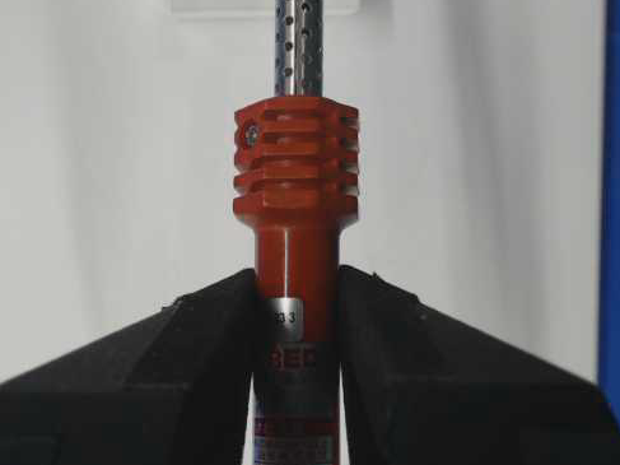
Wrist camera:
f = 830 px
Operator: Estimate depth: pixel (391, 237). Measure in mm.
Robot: 279
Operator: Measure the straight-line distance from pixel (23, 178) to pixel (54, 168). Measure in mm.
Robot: 10
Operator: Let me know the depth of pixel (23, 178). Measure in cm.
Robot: 25.5
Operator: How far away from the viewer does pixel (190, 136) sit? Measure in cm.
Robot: 26.2
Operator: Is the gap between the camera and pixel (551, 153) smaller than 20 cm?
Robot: no
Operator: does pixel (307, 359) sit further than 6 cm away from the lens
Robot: yes
